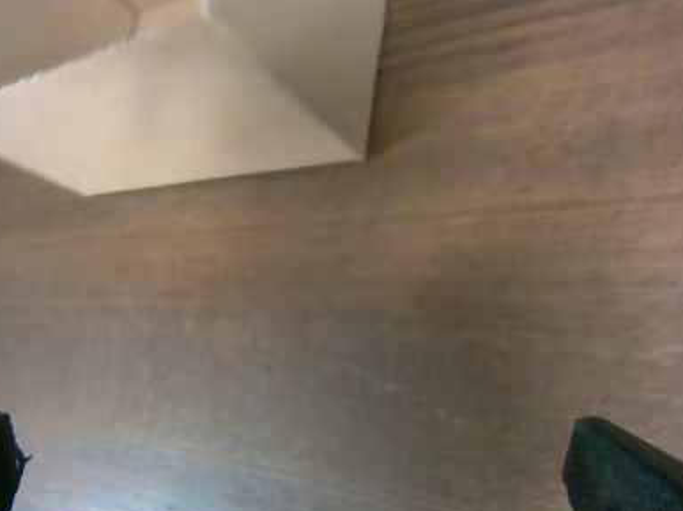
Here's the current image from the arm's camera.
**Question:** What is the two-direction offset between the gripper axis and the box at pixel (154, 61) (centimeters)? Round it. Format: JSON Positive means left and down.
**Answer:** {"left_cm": 5, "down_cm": -4}

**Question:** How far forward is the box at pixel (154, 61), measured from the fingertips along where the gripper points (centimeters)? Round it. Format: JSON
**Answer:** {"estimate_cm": 12}

